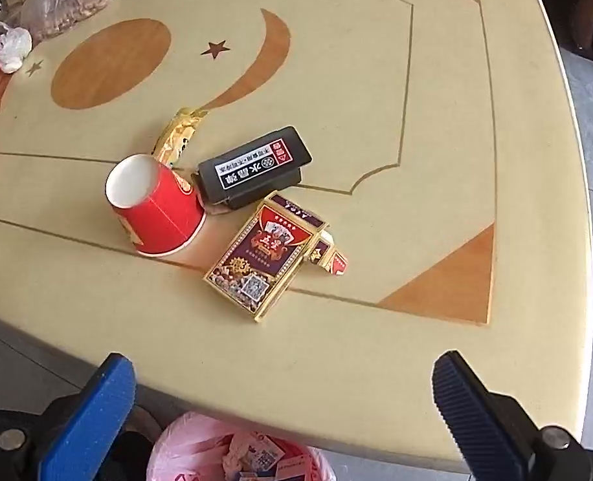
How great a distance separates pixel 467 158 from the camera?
0.367 m

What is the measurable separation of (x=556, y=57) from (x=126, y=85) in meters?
0.580

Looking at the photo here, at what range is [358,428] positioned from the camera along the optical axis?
289mm

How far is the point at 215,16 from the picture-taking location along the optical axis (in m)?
0.500

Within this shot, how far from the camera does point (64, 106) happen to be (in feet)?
1.555

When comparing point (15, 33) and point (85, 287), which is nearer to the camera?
point (85, 287)

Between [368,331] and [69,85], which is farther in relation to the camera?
[69,85]

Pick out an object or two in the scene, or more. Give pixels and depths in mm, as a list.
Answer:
- red-gold card pack (263, 260): 327 mm
- cream table (482, 102): 392 mm
- black box (256, 168): 357 mm
- red paper cup (156, 212): 305 mm
- yellow snack wrapper (178, 132): 381 mm

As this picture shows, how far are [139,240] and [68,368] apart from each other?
695mm

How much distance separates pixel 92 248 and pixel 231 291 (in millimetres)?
173

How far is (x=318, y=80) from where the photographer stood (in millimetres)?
426

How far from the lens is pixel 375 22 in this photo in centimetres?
45.8

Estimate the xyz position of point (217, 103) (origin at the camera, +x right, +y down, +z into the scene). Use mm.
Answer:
(-89, -157, 430)

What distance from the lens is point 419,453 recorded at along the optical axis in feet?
0.905

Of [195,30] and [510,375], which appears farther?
[195,30]

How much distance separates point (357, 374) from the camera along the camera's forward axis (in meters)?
0.306

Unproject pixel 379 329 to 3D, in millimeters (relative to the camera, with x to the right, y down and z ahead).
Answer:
(68, 73, 317)

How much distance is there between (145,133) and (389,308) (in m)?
0.328
